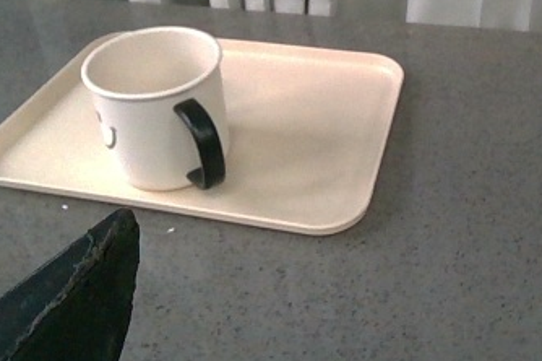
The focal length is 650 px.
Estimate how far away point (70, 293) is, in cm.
7.8
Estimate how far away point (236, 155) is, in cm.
49.7
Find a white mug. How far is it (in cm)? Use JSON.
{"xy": [153, 98], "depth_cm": 41.1}
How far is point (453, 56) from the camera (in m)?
0.62
